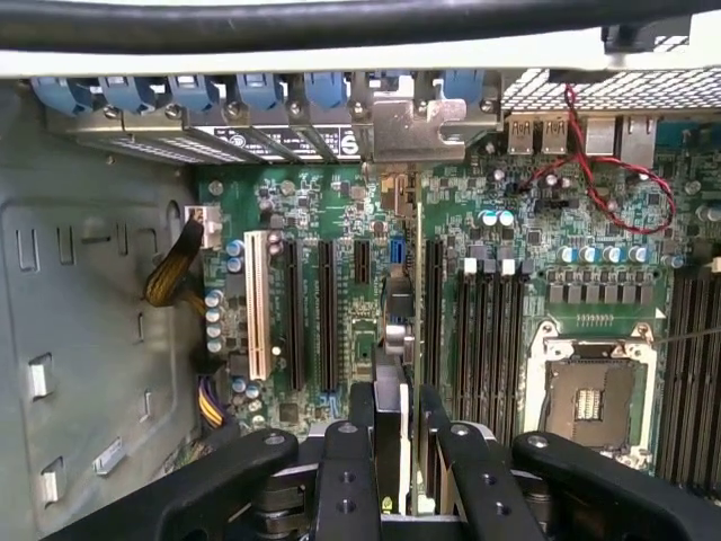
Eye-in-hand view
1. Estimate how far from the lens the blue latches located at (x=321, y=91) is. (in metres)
Maybe 0.130 m.
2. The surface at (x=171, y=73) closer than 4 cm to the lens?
no
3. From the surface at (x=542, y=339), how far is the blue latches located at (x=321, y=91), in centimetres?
Around 19.8 cm.
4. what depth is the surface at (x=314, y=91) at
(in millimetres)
Maybe 130 mm.
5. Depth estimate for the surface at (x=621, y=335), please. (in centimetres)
25.8 cm, roughly.
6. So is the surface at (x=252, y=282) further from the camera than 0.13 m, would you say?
yes
